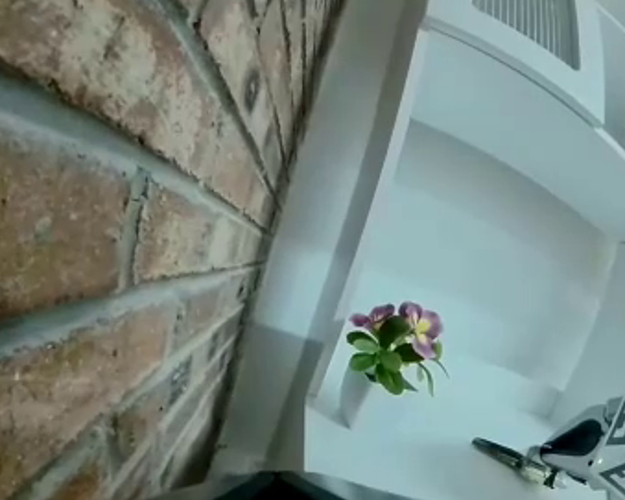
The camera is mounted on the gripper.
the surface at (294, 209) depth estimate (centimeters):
63.4
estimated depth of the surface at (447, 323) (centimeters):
65.5
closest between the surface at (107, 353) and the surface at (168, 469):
surface at (107, 353)
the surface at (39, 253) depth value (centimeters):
5.5
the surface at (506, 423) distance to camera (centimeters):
41.9
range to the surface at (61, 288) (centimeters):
6.5
